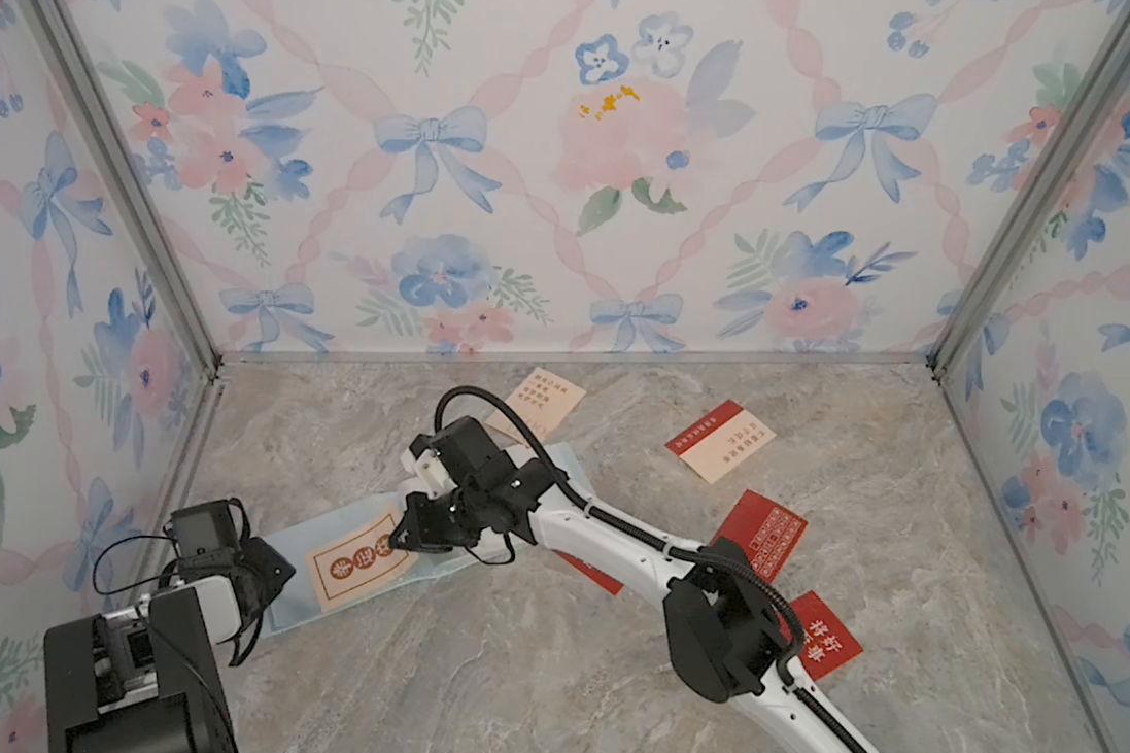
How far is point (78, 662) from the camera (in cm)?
48.3
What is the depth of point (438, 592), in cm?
97.5
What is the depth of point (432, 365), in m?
1.227
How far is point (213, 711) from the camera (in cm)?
47.4
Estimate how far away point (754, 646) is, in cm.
68.8
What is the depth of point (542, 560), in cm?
100.6
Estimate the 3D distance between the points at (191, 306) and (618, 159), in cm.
67.6
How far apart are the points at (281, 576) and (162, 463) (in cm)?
38.5
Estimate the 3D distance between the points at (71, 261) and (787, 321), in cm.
100.0
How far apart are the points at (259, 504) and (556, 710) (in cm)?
49.5
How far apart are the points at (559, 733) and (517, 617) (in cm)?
15.0
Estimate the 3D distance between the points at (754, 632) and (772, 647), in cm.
2.2
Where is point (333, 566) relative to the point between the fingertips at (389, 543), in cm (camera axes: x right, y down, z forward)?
-7.4, 3.0, 0.5
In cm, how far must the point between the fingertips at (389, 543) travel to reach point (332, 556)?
8.1
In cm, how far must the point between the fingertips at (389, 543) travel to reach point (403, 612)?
9.0
